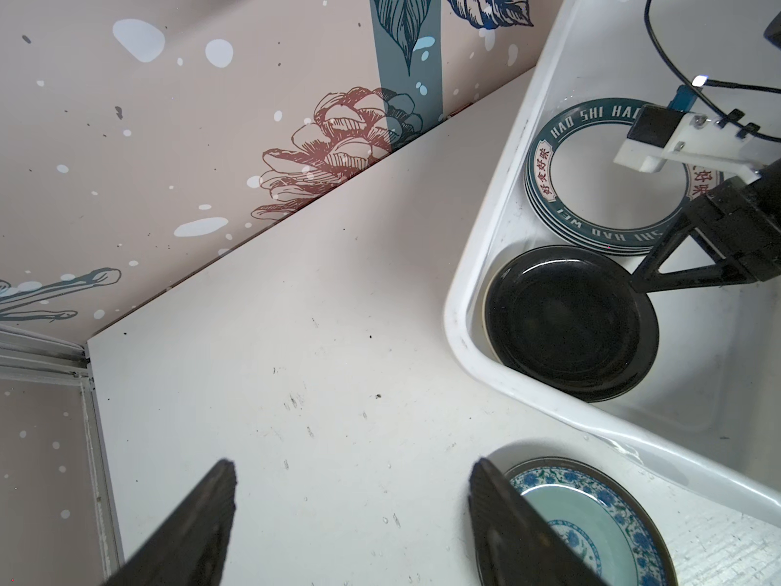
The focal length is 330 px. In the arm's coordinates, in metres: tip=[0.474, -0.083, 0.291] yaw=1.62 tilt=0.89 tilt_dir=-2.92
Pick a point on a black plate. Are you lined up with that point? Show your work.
Black plate: at (568, 320)
Spot straight below the gripper: (399, 447)
Error right in the image: about 0.180 m
Error up in the image: about 0.111 m
Image right, in the arm's axes = (cos(yaw), sin(yaw)) = (cos(1.62), sin(1.62)) = (-0.049, 0.999)
Image up, in the arm's axes = (-sin(yaw), cos(yaw)) = (-0.999, -0.049)
Move = error right * image right + error up * image up = 0.180 * (-0.049, 0.999) + 0.111 * (-0.999, -0.049) = (-0.120, 0.174) m
Target = tip + move = (0.474, -0.083) + (-0.120, 0.174) = (0.354, 0.091) m
Distance to move = sqrt((-0.120)^2 + 0.174^2) = 0.211 m
Lined up (within 0.02 m)? 0.211 >= 0.02, so no
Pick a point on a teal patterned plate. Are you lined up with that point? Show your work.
Teal patterned plate: at (594, 518)
Spot straight below the gripper: (399, 447)
Error right in the image: about 0.169 m
Error up in the image: about -0.054 m
Image right, in the arm's axes = (cos(yaw), sin(yaw)) = (cos(1.62), sin(1.62)) = (-0.049, 0.999)
Image up, in the arm's axes = (-sin(yaw), cos(yaw)) = (-0.999, -0.049)
Move = error right * image right + error up * image up = 0.169 * (-0.049, 0.999) + (-0.054) * (-0.999, -0.049) = (0.046, 0.171) m
Target = tip + move = (0.474, -0.083) + (0.046, 0.171) = (0.520, 0.088) m
Distance to move = sqrt(0.046^2 + 0.171^2) = 0.177 m
Lined up (within 0.02 m)? 0.177 >= 0.02, so no
